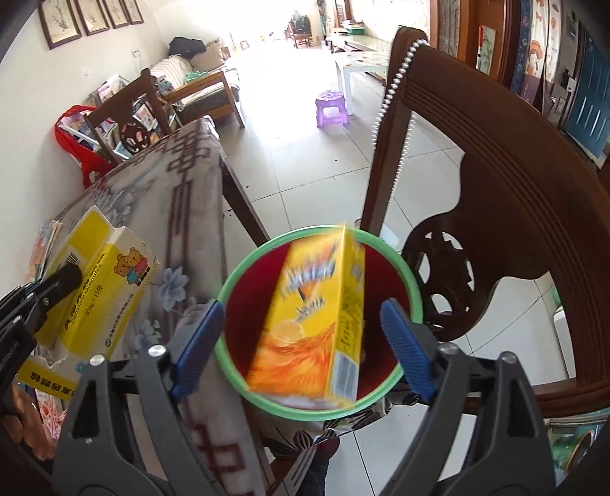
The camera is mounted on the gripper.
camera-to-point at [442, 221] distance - 0.244 metres
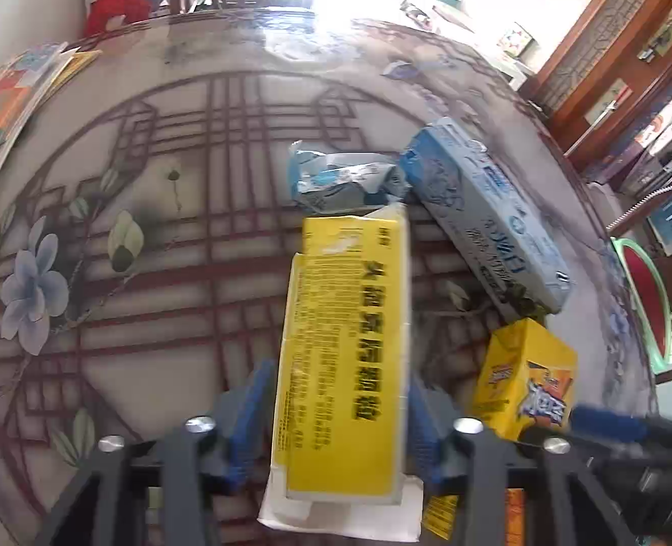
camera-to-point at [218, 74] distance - 0.241 metres
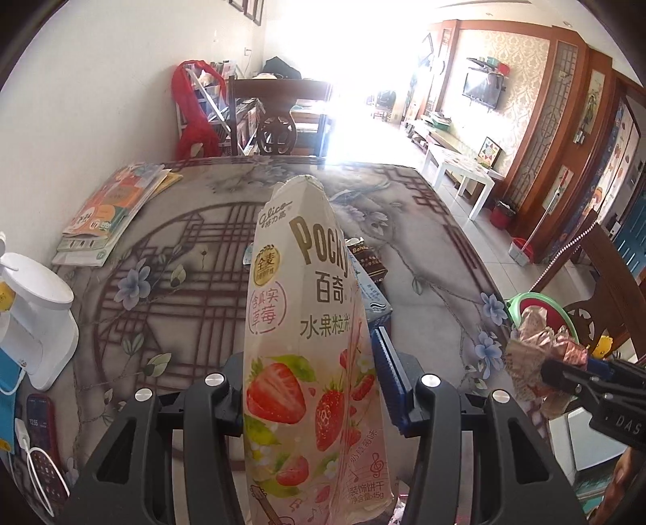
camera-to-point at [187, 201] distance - 0.436 metres
